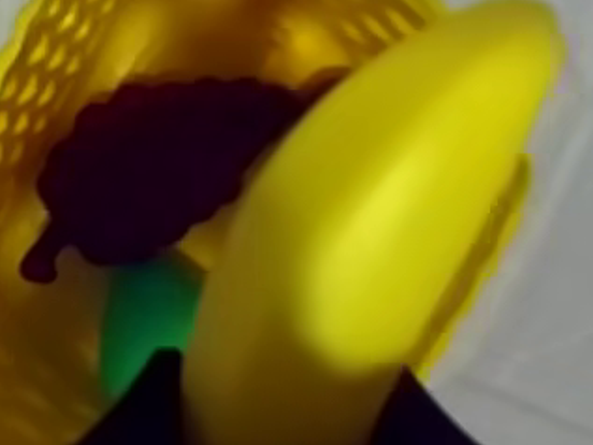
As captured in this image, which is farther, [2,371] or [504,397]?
[504,397]

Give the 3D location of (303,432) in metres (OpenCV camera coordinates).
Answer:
(0.001, 0.030, 0.101)

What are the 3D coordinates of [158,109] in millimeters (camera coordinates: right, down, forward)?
(-53, -43, 272)

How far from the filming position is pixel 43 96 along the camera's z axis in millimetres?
256

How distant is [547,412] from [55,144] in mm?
305

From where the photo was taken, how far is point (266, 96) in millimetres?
291

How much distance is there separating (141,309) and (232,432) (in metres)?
0.187

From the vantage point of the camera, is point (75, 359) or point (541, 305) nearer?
point (75, 359)

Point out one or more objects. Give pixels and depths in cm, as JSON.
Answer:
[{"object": "dark reddish-purple toy fruit", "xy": [150, 161], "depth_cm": 26.5}, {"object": "curved yellow toy banana", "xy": [382, 266], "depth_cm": 9.2}]

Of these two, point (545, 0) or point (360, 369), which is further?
point (545, 0)

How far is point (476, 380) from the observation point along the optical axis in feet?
1.242

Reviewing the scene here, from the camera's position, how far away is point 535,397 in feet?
1.287

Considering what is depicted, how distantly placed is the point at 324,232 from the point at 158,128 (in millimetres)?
191

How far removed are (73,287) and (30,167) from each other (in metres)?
0.065

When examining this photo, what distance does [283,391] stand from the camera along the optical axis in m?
0.098

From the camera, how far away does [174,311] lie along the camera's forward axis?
280 mm

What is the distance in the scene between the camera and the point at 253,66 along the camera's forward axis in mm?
309

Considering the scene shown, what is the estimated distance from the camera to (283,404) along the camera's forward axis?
0.324 feet
